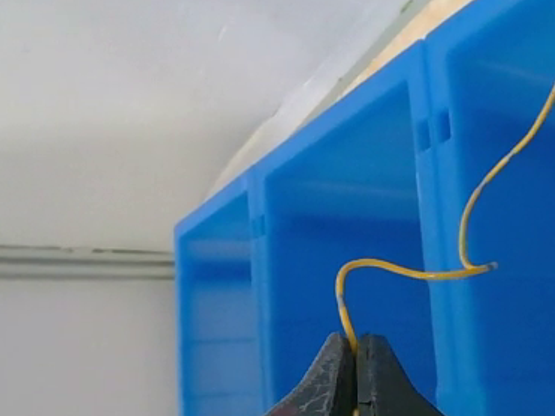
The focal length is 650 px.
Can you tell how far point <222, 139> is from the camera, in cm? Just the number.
65.3
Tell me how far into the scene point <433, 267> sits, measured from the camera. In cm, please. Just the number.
21.7
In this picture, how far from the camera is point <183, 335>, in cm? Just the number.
46.8
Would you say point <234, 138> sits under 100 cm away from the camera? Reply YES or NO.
YES.
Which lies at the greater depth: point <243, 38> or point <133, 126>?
point <133, 126>
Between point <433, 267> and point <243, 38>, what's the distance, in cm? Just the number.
33.8
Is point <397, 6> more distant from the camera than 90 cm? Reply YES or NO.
NO.
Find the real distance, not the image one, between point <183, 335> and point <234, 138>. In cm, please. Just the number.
24.3
